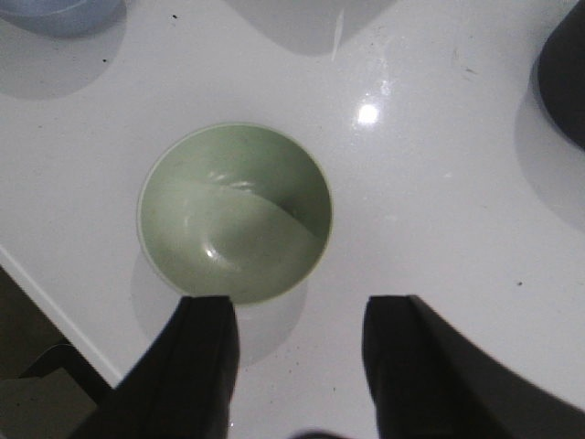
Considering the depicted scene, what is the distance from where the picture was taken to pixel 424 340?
94 mm

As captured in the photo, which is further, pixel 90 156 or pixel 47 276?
pixel 90 156

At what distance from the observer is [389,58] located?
41.3cm

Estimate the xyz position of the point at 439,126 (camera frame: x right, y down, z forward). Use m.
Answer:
(0.131, -0.072, 0.394)

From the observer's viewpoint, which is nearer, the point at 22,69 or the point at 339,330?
the point at 339,330

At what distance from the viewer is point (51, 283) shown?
0.345 meters

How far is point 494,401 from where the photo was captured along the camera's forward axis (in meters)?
0.072

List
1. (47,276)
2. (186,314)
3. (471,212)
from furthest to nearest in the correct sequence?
(471,212) > (47,276) > (186,314)

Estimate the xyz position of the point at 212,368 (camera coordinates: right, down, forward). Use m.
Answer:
(-0.014, 0.030, 0.085)

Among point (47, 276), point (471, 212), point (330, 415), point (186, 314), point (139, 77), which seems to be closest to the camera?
point (186, 314)

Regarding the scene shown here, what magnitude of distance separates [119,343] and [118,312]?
0.074ft

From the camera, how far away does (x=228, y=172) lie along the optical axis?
1.136 feet

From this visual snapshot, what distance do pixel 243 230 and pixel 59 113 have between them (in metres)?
0.190

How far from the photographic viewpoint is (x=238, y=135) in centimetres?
32.1

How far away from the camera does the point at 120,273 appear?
349mm

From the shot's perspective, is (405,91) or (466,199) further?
(405,91)

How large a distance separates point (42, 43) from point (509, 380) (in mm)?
451

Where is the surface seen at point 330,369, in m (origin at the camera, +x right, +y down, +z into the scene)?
(0.030, 0.119, 0.334)

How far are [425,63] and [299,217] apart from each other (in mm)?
193

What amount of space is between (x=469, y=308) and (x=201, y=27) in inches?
13.14

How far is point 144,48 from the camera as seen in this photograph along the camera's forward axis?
40.6 cm

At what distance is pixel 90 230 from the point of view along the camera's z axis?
1.173ft

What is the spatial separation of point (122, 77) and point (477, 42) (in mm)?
324
